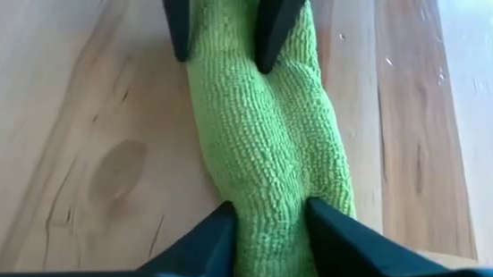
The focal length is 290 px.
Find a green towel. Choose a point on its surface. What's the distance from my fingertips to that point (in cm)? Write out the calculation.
Where the fingertips would meet: pixel (270, 211), depth ≈ 10.9 cm
Green towel: pixel (273, 148), depth ≈ 10.4 cm
Ahead = object depth − fingertip depth = 10.4 − 10.9 = -0.5 cm
Right of the fingertips ≈ 0.0 cm
Down from the fingertips ≈ -2.3 cm
Straight-line distance = √(ahead² + right² + down²) = √((-0.5)² + 0.0² + (-2.3)²) = 2.4 cm
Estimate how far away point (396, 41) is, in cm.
15.3
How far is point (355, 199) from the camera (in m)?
0.12
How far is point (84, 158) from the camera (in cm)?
10.5
